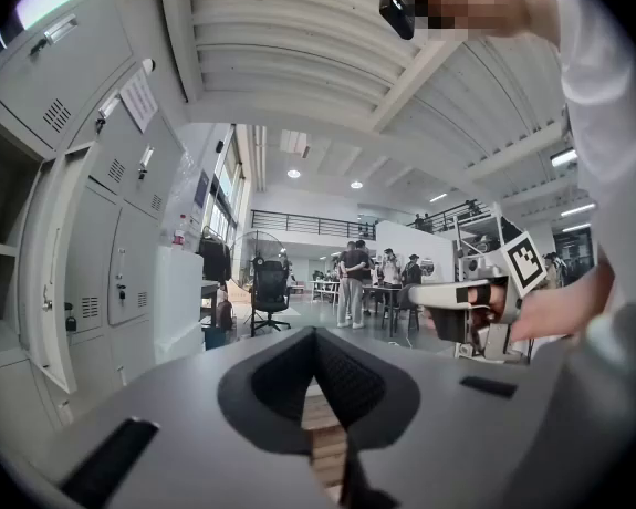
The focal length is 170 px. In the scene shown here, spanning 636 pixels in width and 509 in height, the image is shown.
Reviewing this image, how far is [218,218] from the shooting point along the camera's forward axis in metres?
3.47

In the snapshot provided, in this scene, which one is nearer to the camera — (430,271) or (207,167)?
(207,167)

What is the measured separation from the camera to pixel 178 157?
26.17 inches

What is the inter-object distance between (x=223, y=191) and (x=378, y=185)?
16.337 feet

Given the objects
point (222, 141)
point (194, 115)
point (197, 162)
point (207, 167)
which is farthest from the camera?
point (222, 141)

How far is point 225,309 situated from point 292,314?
1.42 meters

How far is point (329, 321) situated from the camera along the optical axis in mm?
3051

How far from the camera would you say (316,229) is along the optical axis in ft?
19.33

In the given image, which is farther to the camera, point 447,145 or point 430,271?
point 430,271

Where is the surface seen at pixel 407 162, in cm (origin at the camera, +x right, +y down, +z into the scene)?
(114.7, -116.4, 181.2)

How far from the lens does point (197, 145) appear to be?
1.45 meters

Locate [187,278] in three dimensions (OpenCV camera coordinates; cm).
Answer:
(-82.4, 15.8, 88.7)

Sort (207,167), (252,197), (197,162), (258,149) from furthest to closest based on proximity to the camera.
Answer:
(252,197) → (258,149) → (207,167) → (197,162)

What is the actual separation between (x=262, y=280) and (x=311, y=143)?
4154 mm

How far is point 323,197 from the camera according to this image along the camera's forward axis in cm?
617.2

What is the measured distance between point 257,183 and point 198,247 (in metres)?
4.77

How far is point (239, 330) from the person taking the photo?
7.326 ft

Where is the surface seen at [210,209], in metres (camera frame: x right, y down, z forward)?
(-2.105, -0.873, 2.857)

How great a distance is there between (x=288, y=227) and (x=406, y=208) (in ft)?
15.20

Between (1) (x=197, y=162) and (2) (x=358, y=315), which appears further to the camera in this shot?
(2) (x=358, y=315)

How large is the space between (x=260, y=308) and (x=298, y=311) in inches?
59.19

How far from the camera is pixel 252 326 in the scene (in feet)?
6.66

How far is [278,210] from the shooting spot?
5.74 meters
